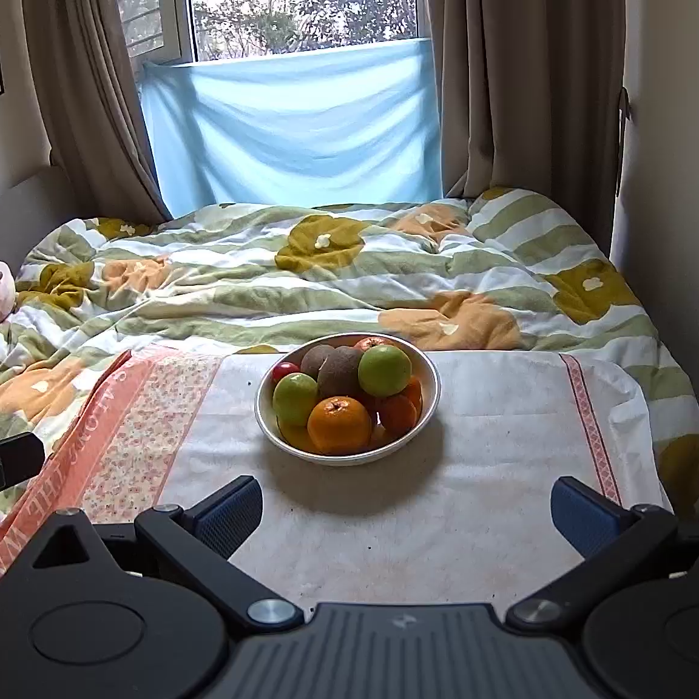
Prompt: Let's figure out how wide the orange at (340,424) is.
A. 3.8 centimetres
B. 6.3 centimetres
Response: B.

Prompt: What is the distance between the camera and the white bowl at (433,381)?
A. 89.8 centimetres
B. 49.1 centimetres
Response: B.

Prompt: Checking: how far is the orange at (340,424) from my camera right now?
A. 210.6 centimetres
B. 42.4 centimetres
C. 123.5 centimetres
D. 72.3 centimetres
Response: B.

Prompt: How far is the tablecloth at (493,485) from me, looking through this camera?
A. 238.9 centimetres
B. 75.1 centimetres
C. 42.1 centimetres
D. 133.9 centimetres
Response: C.

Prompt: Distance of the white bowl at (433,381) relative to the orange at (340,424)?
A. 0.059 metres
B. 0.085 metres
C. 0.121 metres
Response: C.

